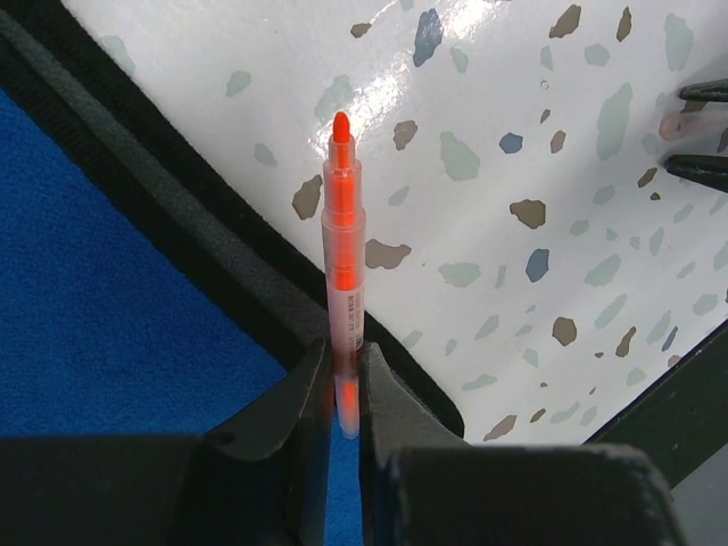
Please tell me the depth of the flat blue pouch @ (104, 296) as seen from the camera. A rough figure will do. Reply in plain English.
The depth of the flat blue pouch @ (104, 296) is 13 centimetres.
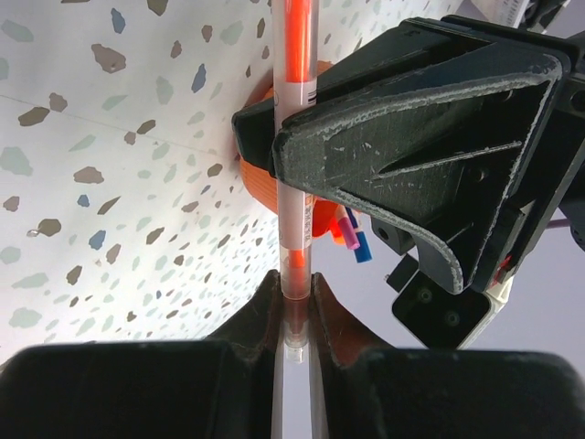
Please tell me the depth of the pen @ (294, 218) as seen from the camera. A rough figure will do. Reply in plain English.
The depth of the pen @ (294, 218) is 10 centimetres.
